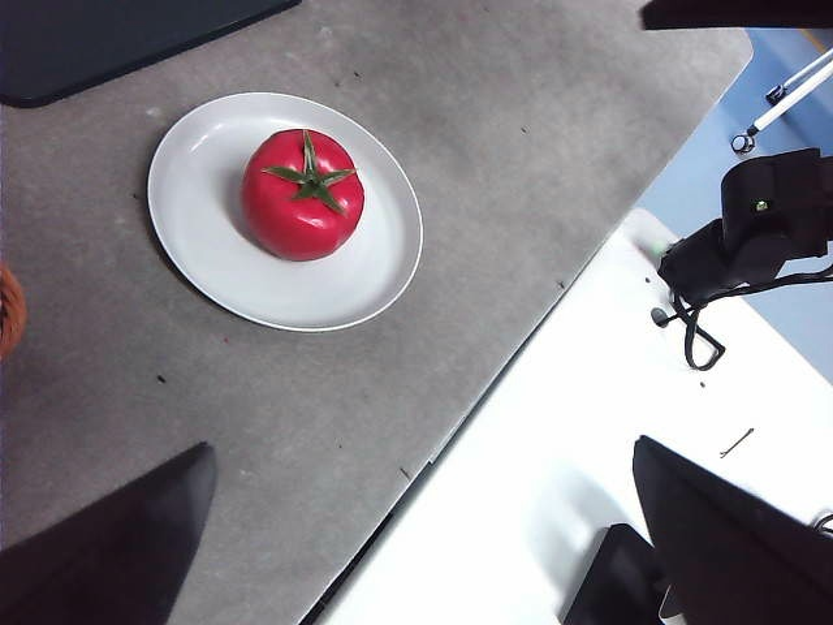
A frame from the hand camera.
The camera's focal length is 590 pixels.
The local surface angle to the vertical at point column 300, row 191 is 63 deg.
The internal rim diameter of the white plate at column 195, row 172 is 176 millimetres.
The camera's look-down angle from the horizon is 56 deg.
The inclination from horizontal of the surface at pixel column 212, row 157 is 7 deg.
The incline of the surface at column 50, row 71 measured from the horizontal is 1 deg.
